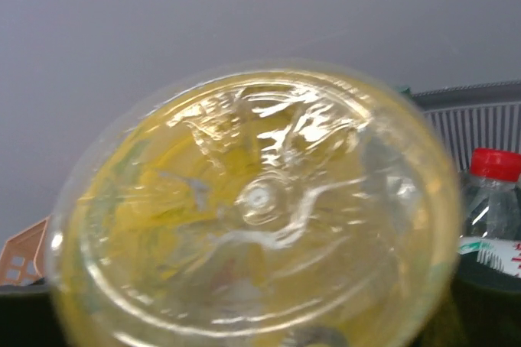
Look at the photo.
### The yellow-capped bottle near x=252, y=240, left or right of the fingertips, and how much (cm)? Use signs: + is right.
-0.9

